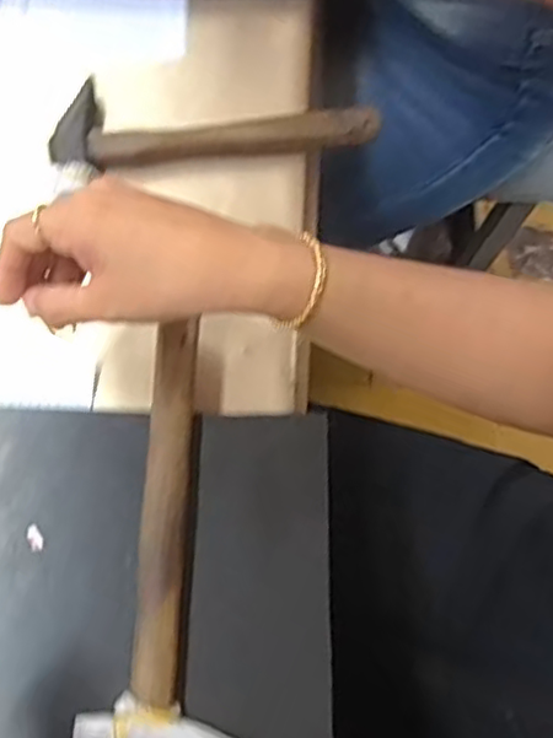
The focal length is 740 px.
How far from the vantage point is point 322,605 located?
16.21 inches

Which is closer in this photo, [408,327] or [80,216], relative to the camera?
[80,216]

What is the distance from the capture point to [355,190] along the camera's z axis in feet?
2.193

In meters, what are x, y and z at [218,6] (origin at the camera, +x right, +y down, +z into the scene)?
(-0.046, -0.260, 0.542)

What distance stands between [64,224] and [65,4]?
0.993 ft

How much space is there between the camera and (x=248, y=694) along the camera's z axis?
0.384 metres

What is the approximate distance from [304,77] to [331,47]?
185mm

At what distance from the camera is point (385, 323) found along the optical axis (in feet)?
1.206

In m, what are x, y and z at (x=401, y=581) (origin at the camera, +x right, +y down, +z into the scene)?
(0.084, 0.151, 0.533)

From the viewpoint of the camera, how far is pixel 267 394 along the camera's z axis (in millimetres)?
448

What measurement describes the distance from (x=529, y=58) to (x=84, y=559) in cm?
52.0

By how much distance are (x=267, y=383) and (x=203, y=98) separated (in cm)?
21.8

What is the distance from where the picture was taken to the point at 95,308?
34.4 cm

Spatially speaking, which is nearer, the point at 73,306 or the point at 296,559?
the point at 73,306

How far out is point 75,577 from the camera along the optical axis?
1.272 ft

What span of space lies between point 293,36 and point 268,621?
0.394 m

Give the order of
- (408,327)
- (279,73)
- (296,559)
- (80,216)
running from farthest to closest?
(279,73)
(296,559)
(408,327)
(80,216)

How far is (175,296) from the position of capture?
0.335 m

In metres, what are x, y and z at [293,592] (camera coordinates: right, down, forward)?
(0.007, 0.125, 0.411)

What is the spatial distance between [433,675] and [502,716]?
0.056 m

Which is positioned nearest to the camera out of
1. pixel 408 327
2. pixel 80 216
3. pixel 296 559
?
pixel 80 216

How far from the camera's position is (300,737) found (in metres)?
0.380
